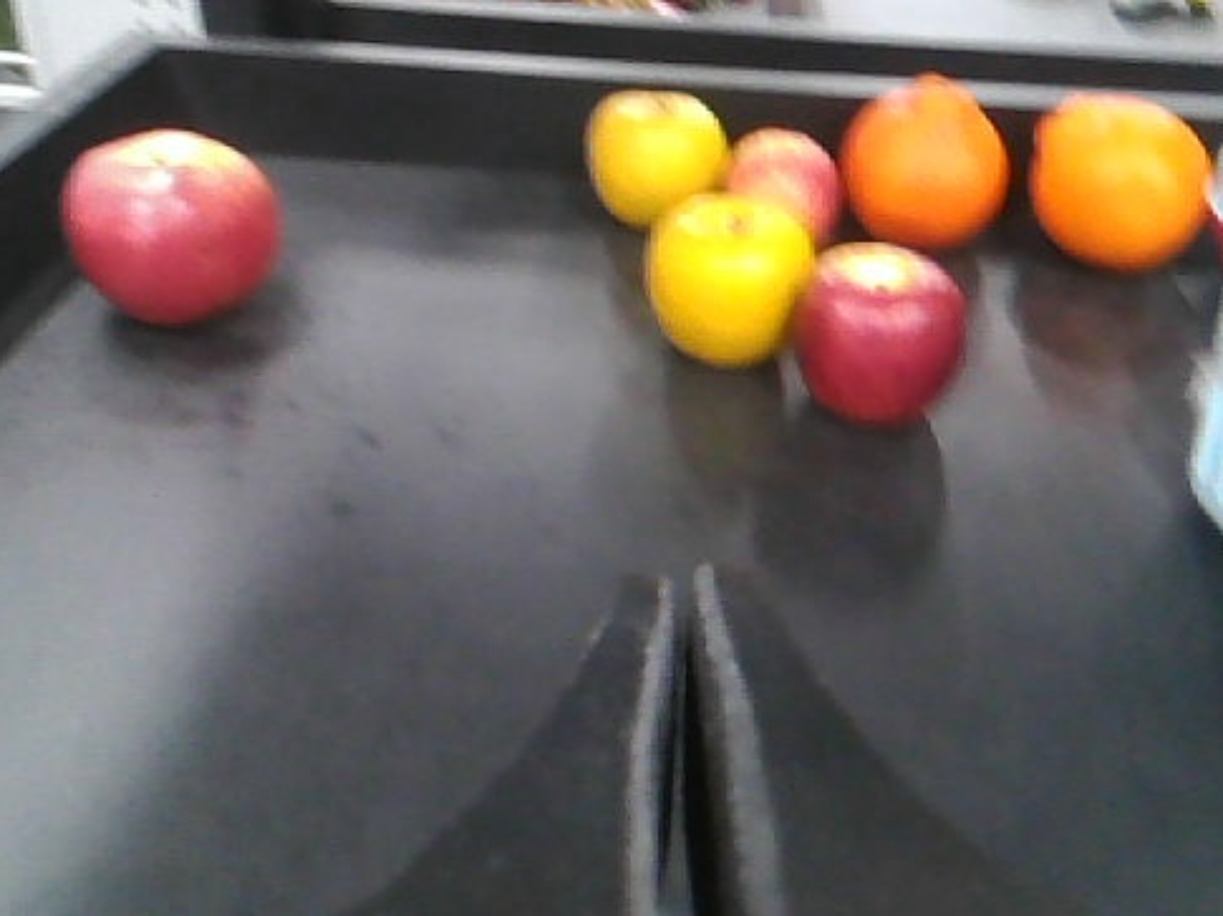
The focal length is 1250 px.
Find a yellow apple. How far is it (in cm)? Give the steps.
Position in the image: (654, 145)
Edge pixels: (590, 181), (712, 114)
Size in the image = √((712 - 590)² + (181 - 114)²) = 139 px
Actual size ≈ 8.1 cm
Distance = focal length × actual size / size in the image = 1250 × 8.1 / 139 = 72.8 cm
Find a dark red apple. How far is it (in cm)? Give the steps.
Position in the image: (777, 167)
Edge pixels: (736, 142), (841, 208)
Size in the image = √((841 - 736)² + (208 - 142)²) = 124 px
Actual size ≈ 7.2 cm
Distance = focal length × actual size / size in the image = 1250 × 7.2 / 124 = 72.6 cm
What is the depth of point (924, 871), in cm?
7.0
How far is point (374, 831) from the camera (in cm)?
38.0
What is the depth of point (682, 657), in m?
0.101
